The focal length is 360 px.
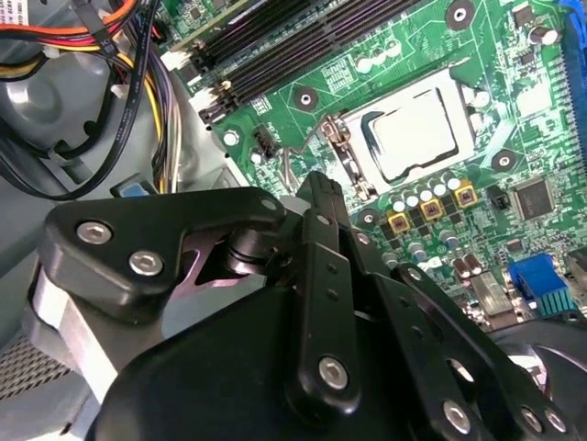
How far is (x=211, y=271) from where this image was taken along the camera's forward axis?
4.28 inches

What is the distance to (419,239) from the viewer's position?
0.214 meters

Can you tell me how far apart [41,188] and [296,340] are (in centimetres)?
21.9

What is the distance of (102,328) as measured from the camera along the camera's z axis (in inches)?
2.66

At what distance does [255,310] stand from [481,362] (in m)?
0.062

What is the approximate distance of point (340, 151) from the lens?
7.43 inches

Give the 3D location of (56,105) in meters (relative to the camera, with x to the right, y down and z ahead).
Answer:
(-0.132, -0.063, 0.201)

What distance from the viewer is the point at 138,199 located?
0.087 meters

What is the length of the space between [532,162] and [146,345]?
199 millimetres

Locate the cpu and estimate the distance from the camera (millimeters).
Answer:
(413, 136), 178 millimeters

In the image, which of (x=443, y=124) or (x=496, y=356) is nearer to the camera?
(x=496, y=356)

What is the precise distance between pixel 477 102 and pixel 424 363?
142 mm

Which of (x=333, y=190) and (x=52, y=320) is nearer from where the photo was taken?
(x=52, y=320)

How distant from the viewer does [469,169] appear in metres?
0.190

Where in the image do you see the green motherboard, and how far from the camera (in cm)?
(514,111), 17.4 cm

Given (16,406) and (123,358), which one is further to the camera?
(16,406)

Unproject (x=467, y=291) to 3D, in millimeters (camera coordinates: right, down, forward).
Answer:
(111, 47, 230)

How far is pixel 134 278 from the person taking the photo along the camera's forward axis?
0.068 m

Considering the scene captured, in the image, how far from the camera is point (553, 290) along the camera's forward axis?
19.3cm
